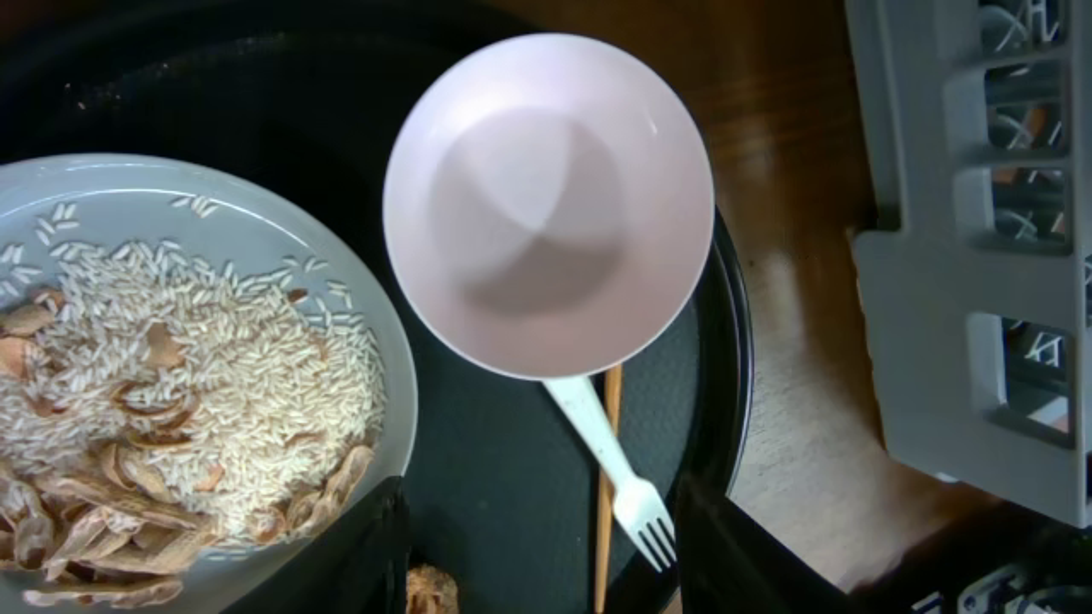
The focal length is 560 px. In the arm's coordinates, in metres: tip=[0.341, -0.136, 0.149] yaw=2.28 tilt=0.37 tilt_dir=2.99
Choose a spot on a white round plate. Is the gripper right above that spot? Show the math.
White round plate: pixel (260, 229)
Going straight down, the gripper lands at: (458, 339)
Error right in the image ≈ -0.068 m
Error up in the image ≈ 0.036 m
Image right, in the arm's axes = (cos(yaw), sin(yaw)) = (cos(2.28), sin(2.28)) = (-0.651, 0.759)
Image up, in the arm's axes = (-sin(yaw), cos(yaw)) = (-0.759, -0.651)
Move = error right · image right + error up · image up = -0.068 · (-0.651, 0.759) + 0.036 · (-0.759, -0.651) = (0.017, -0.075) m
New position = tip + move = (0.341, -0.136) + (0.017, -0.075) = (0.358, -0.211) m
Distance to move = √(0.017² + (-0.075)²) = 0.077 m
Lined up (within 0.02 m)? 0.077 ≥ 0.02, so no
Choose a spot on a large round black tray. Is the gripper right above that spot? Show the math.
Large round black tray: pixel (260, 87)
Going straight down, the gripper lands at: (458, 339)
Error right in the image ≈ -0.065 m
Error up in the image ≈ 0.087 m
Image right, in the arm's axes = (cos(yaw), sin(yaw)) = (cos(2.28), sin(2.28)) = (-0.651, 0.759)
Image up, in the arm's axes = (-sin(yaw), cos(yaw)) = (-0.759, -0.651)
Move = error right · image right + error up · image up = -0.065 · (-0.651, 0.759) + 0.087 · (-0.759, -0.651) = (-0.024, -0.106) m
New position = tip + move = (0.341, -0.136) + (-0.024, -0.106) = (0.317, -0.242) m
Distance to move = √((-0.024)² + (-0.106)²) = 0.109 m
Lined up (within 0.02 m)? 0.109 ≥ 0.02, so no
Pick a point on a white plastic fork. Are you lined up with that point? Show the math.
White plastic fork: pixel (642, 517)
Going straight down, the gripper lands at: (458, 339)
Error right in the image ≈ 0.100 m
Error up in the image ≈ -0.118 m
Image right, in the arm's axes = (cos(yaw), sin(yaw)) = (cos(2.28), sin(2.28)) = (-0.651, 0.759)
Image up, in the arm's axes = (-sin(yaw), cos(yaw)) = (-0.759, -0.651)
Move = error right · image right + error up · image up = 0.100 · (-0.651, 0.759) + (-0.118) · (-0.759, -0.651) = (0.024, 0.153) m
New position = tip + move = (0.341, -0.136) + (0.024, 0.153) = (0.365, 0.017) m
Distance to move = √(0.024² + 0.153²) = 0.155 m
Lined up (within 0.02 m)? 0.155 ≥ 0.02, so no
